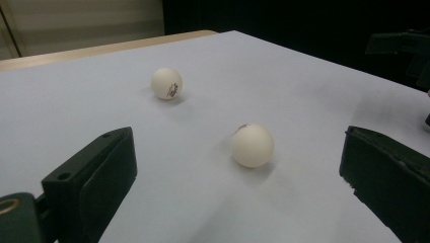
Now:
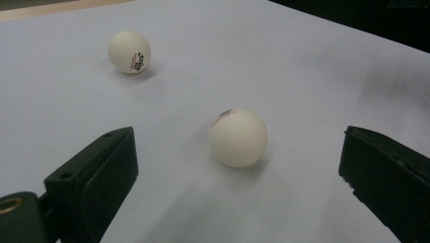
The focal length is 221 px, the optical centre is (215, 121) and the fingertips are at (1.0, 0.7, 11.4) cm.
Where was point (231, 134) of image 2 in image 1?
[247, 140]
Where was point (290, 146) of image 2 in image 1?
[293, 155]
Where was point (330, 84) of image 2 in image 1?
[326, 110]
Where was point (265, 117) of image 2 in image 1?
[272, 134]
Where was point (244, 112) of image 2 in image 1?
[257, 126]
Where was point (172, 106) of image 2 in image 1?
[200, 124]
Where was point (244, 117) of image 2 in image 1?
[257, 129]
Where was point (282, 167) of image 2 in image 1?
[287, 170]
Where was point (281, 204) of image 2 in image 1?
[286, 196]
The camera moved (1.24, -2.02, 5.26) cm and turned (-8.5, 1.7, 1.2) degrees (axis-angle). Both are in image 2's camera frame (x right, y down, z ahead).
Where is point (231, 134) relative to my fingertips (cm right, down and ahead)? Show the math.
In image 1: (247, 140)
Lens distortion: small
With the camera's turn undone = (247, 140) rotated by (8.5, -1.7, -1.2) degrees = (240, 107)
Parallax in y = 107 − 134 = -27 px
Pixels from centre = 107 − 121 = -14 px
Depth = (focal length × move down − pixels from centre × move ahead) / parallax = (221 × (-2.02) − (-14) × 5.26) / (-27) = (-446.42 − (-73.64)) / (-27) = -372.78 / (-27) = 13.8 cm
Right of the camera = (x − centre x) × depth / focal length = (231 − 215) × 13.8 / 221 = 1.0 cm
Down from the camera = (y − centre y) × depth / focal length = (134 − 121) × 13.8 / 221 = 0.8 cm
From the fingertips = (right, down, depth) − fingertips = (1.0, 0.8, 13.8) − (1.0, 0.7, 11.4) = (0.0, 0.1, 2.4) cm
Is that point where the fingertips would close? no
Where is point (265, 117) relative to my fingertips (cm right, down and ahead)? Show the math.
In image 1: (272, 134)
Lens distortion: small
With the camera's turn undone = (272, 134) rotated by (8.5, -1.7, -1.2) degrees = (265, 100)
Parallax in y = 100 − 117 = -17 px
Pixels from centre = 100 − 121 = -21 px
Depth = (focal length × move down − pixels from centre × move ahead) / parallax = (221 × (-2.02) − (-21) × 5.26) / (-17) = (-446.42 − (-110.46)) / (-17) = -335.96 / (-17) = 19.8 cm
Right of the camera = (x − centre x) × depth / focal length = (265 − 215) × 19.8 / 221 = 4.5 cm
Down from the camera = (y − centre y) × depth / focal length = (117 − 121) × 19.8 / 221 = -0.4 cm
From the fingertips = (right, down, depth) − fingertips = (4.5, -0.4, 19.8) − (1.0, 0.7, 11.4) = (3.5, -1.1, 8.4) cm
Is that point where the fingertips would close? no
